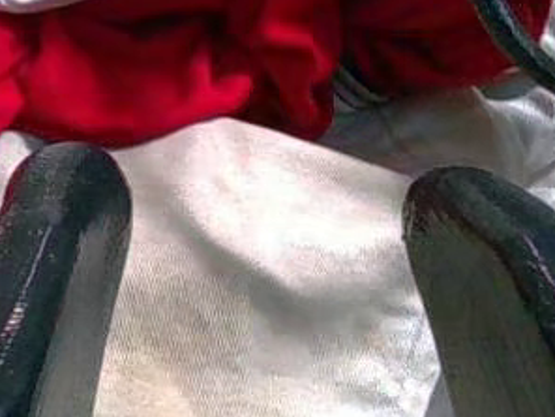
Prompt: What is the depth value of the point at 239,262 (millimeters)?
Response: Looks like 202 mm.

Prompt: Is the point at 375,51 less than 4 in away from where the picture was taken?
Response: no

